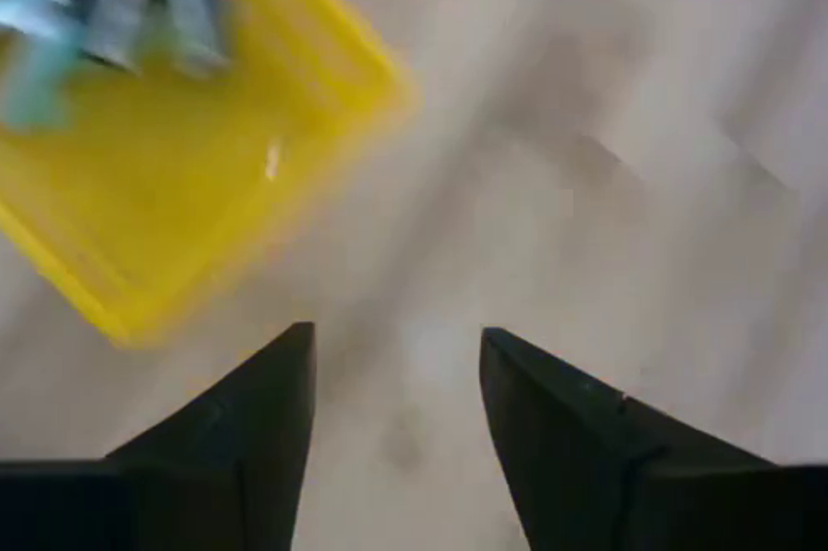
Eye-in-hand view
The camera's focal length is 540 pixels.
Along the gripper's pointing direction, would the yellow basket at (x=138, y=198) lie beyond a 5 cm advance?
Yep

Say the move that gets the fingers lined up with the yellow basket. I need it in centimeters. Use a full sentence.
The horizontal and vertical correction to target the yellow basket is 9.3 cm left and 0.5 cm up.

